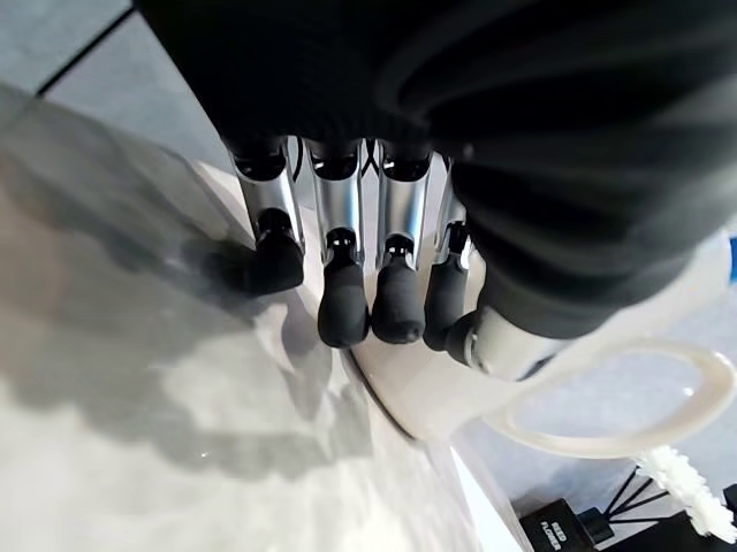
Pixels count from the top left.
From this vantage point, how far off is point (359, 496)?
4.1 inches from the camera.
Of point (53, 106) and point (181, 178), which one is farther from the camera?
I think point (181, 178).
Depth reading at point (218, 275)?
4.2 inches or so.
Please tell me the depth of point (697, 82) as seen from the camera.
The depth is 1.5 inches.
